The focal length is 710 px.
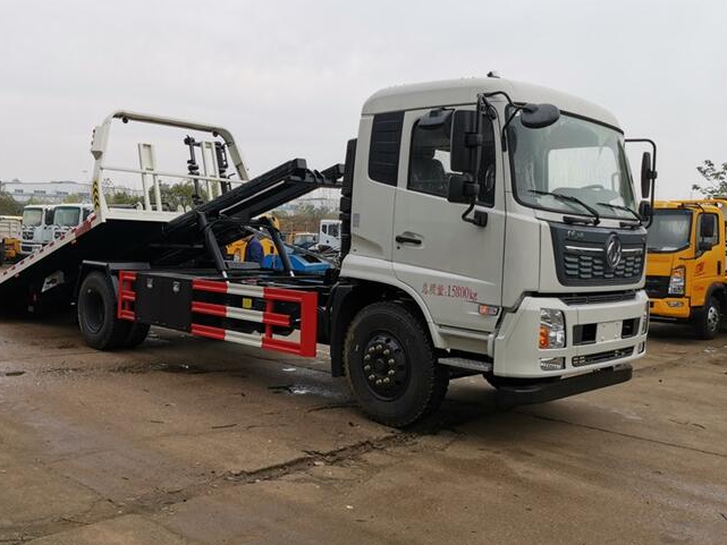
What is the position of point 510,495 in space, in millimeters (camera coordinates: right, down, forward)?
(921, 1399, 4561)

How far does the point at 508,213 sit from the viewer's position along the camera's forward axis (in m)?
5.17

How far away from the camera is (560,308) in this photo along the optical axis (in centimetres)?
520

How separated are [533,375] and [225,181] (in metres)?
6.00

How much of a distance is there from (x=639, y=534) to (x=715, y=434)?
2.73 metres

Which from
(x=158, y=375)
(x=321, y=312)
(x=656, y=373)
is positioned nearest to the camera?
(x=321, y=312)

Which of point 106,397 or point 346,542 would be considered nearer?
point 346,542

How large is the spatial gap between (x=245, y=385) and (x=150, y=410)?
4.61ft

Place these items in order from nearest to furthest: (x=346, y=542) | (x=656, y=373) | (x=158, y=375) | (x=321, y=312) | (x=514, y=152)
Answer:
(x=346, y=542)
(x=514, y=152)
(x=321, y=312)
(x=158, y=375)
(x=656, y=373)

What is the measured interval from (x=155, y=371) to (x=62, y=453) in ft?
10.1

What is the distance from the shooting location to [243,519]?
396 cm

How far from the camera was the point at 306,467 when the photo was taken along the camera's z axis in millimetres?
4908

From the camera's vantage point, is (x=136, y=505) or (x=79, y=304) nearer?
(x=136, y=505)

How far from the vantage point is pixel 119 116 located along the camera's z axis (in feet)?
28.3

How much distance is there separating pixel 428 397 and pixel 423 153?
193cm

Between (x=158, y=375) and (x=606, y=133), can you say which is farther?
(x=158, y=375)

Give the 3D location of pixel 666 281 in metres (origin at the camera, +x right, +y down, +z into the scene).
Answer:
(5.01, 0.14, 12.09)

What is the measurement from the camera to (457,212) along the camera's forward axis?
213 inches

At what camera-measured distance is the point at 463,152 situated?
512 cm

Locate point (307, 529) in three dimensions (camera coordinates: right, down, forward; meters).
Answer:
(-0.30, 1.39, 3.88)

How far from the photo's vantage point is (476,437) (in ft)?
19.2

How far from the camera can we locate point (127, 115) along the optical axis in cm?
870

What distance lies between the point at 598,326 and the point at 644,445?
3.62 ft
